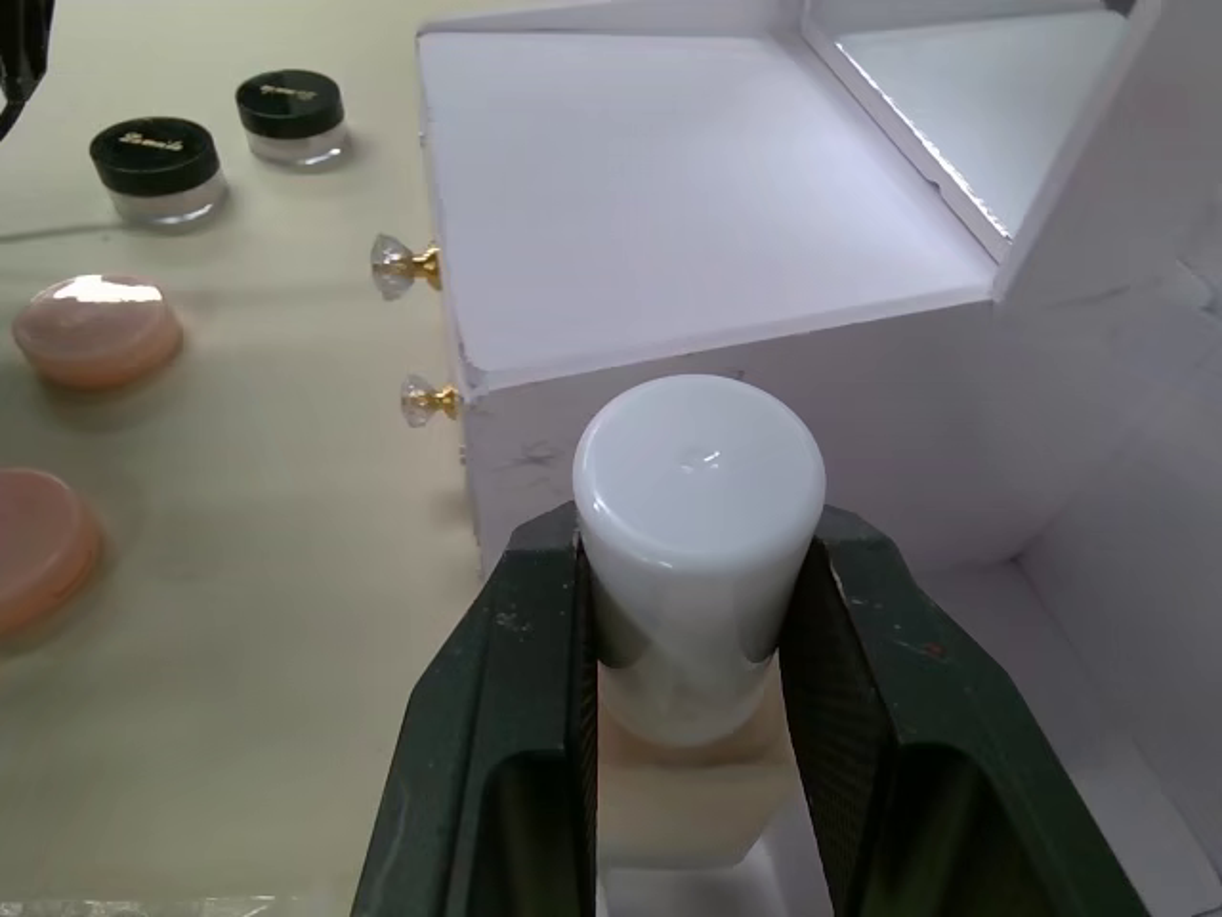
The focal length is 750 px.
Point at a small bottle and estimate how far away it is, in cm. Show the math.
Pixel: (291, 109)
Edges: (241, 119), (342, 119)
Apparent size = 342 - 241 = 101 px
Real size: about 4.9 cm
Distance = focal length * real size / apparent size = 750 * 4.9 / 101 = 36.4 cm
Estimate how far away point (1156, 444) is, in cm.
19.7
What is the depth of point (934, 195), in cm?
18.8
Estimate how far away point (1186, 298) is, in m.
0.164
